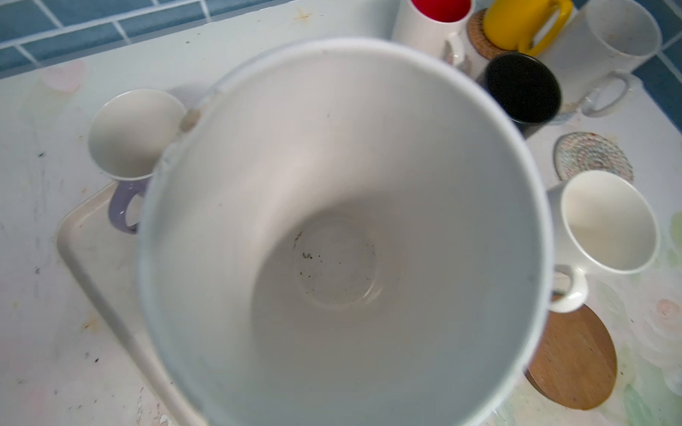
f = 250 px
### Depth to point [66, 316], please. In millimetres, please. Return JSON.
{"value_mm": 242}

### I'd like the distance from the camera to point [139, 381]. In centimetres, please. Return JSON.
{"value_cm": 23.1}

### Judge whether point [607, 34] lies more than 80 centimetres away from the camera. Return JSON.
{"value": false}

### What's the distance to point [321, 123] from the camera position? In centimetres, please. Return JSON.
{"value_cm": 6.7}

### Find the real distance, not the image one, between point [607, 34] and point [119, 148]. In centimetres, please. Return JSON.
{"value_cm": 56.3}

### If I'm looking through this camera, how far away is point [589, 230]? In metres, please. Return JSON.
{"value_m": 0.247}

